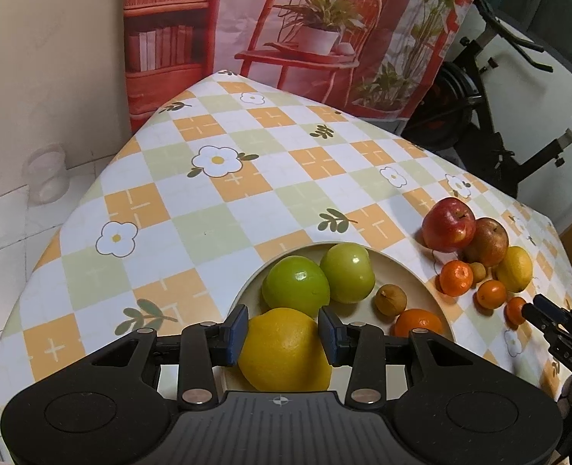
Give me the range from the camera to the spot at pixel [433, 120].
approx. 123.1 centimeters

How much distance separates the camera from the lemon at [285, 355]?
approx. 14.1 centimeters

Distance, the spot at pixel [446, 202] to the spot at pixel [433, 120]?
approx. 122.5 centimeters

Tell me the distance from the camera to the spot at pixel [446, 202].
approx. 28.4 centimeters

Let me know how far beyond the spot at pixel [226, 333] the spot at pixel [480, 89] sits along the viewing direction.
approx. 87.0 centimeters

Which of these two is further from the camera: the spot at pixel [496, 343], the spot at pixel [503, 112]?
the spot at pixel [503, 112]

